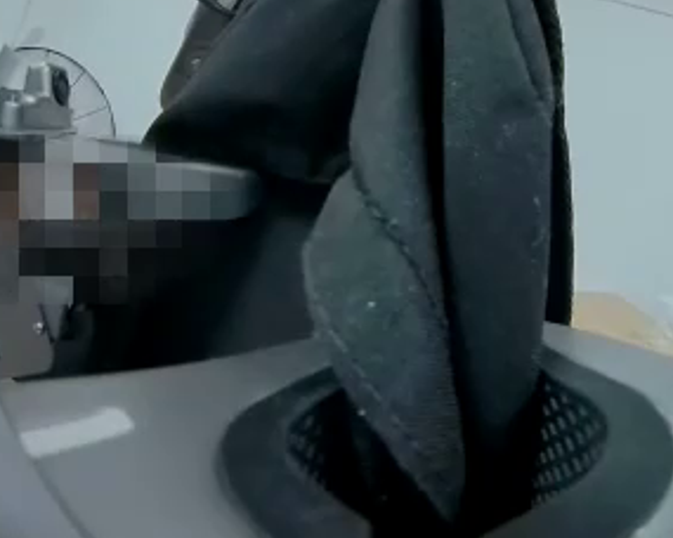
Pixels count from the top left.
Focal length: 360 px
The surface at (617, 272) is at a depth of 50.8 inches.
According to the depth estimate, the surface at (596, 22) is 39.2 inches from the camera.
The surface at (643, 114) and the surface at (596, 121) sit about 9.8 inches from each other.
